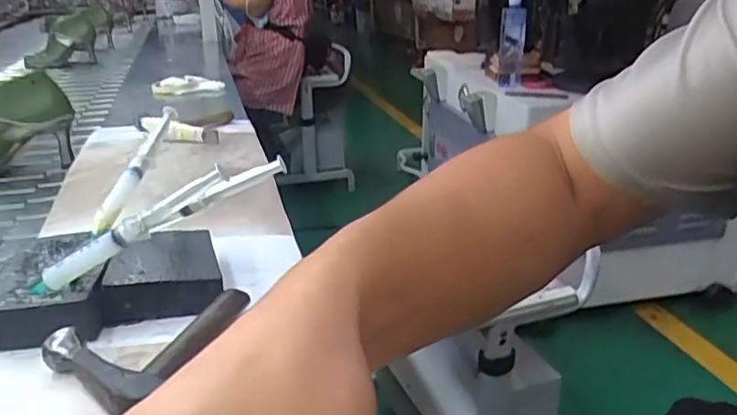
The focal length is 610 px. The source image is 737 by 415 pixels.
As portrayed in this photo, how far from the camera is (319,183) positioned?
2669 millimetres

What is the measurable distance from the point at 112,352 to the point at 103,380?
6.6cm

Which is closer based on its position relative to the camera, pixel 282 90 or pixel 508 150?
pixel 508 150

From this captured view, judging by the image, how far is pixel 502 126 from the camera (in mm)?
1653

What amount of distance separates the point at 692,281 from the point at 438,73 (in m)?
1.007

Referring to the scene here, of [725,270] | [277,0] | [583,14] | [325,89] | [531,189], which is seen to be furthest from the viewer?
[325,89]

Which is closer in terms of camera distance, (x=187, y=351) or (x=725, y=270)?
(x=187, y=351)

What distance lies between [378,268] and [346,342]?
0.051 meters

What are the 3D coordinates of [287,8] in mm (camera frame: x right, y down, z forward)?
(-308, -758, 2340)

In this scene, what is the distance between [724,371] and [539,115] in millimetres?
953

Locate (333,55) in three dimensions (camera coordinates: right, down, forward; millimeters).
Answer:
(-150, -648, 2614)

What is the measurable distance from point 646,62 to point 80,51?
202.9 cm

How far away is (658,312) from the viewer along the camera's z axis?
1835mm

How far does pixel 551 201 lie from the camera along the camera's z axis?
0.371 m

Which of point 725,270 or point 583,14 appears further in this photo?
point 725,270

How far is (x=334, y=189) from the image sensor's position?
2.687 meters

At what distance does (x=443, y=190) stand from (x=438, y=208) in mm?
12

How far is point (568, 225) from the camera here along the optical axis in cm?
37.3

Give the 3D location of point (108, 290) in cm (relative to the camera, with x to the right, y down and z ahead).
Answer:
(-19.3, 6.1, 45.6)

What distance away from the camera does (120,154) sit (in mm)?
880

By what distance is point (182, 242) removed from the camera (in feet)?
1.722

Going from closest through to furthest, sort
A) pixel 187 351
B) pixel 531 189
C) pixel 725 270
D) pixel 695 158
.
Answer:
pixel 695 158 → pixel 531 189 → pixel 187 351 → pixel 725 270

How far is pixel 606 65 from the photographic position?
4.903ft
